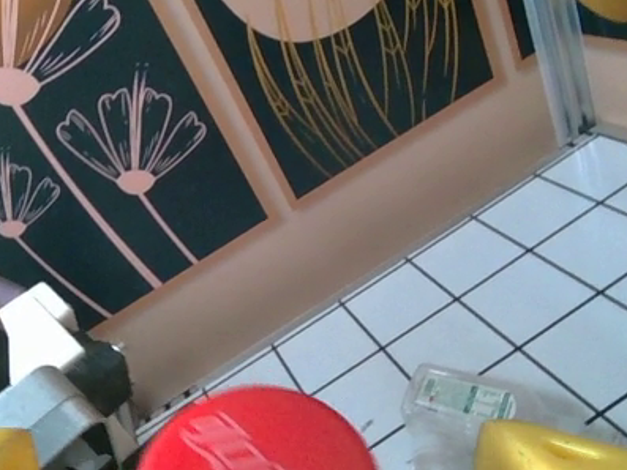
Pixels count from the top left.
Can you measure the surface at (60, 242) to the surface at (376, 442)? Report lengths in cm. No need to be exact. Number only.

41

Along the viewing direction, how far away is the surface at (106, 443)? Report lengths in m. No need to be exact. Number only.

0.17

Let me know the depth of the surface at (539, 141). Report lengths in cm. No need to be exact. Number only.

91

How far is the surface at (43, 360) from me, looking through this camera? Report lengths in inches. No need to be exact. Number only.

6

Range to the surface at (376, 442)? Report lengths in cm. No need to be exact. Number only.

61

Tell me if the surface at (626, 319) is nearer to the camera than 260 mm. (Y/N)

N

